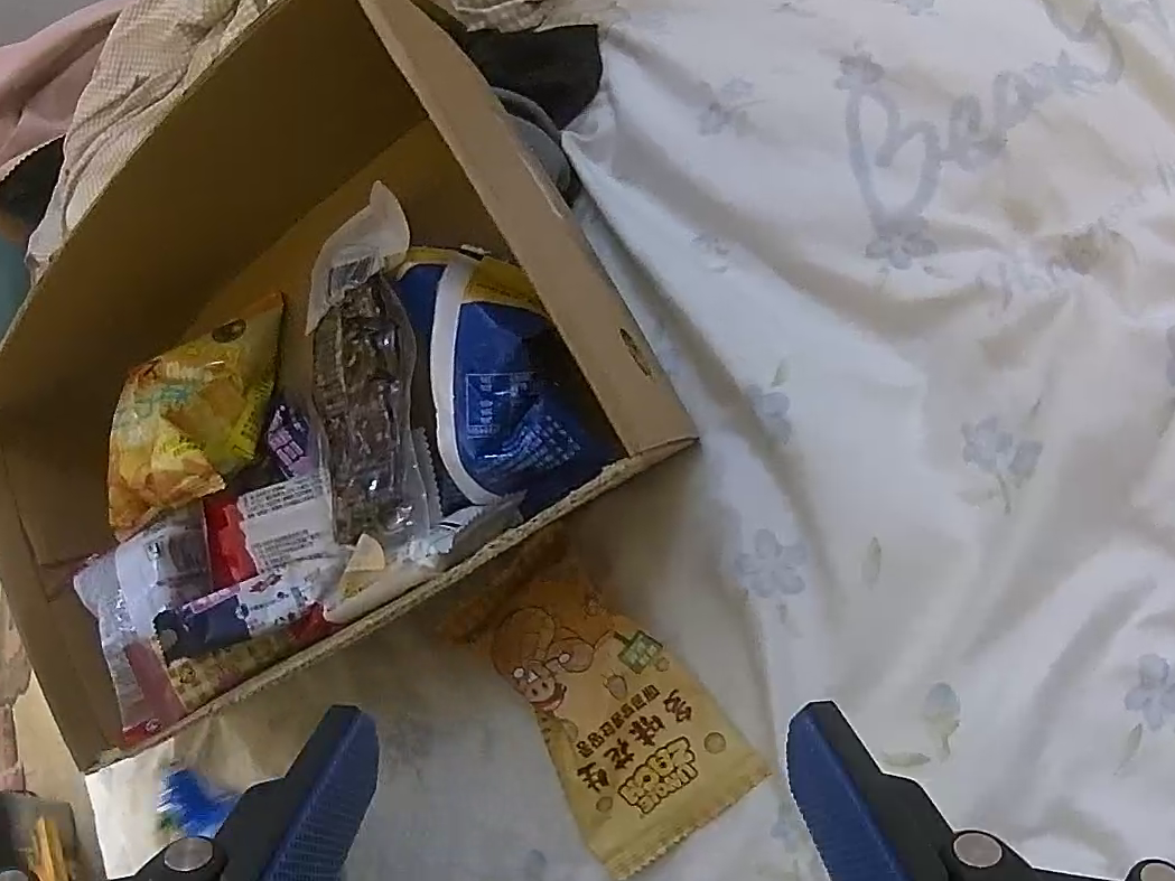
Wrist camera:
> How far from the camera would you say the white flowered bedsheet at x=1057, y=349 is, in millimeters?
160 millimeters
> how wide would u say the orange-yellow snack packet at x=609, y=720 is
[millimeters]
51 millimeters
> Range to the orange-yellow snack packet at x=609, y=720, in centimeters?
20.6 centimeters
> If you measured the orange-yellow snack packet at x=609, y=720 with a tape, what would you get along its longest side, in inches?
3.8 inches
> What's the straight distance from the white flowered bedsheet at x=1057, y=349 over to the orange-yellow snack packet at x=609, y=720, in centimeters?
17.6 centimeters
